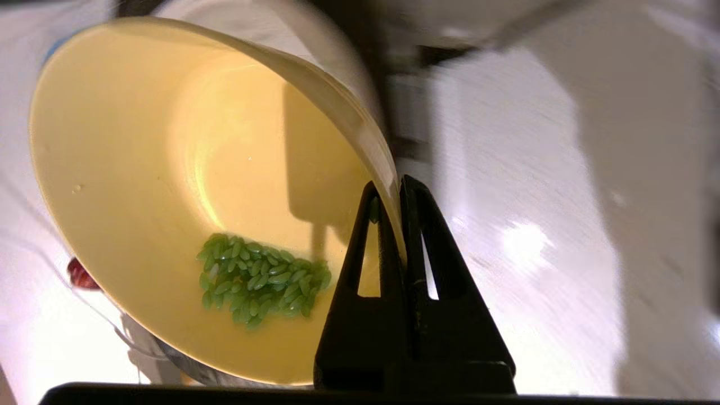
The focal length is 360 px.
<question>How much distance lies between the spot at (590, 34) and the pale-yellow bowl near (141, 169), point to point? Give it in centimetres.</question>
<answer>37.3 cm or so.</answer>
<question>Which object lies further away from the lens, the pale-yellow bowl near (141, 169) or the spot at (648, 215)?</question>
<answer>My answer is the spot at (648, 215).</answer>
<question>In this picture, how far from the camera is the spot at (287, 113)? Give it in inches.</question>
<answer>Estimated at 6.2 in.</answer>
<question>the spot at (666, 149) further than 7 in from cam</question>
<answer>yes</answer>
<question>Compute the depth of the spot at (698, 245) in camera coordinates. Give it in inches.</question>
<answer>The spot at (698, 245) sits about 12.9 in away.</answer>
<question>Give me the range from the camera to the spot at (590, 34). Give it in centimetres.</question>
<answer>It's about 32.4 cm away.</answer>
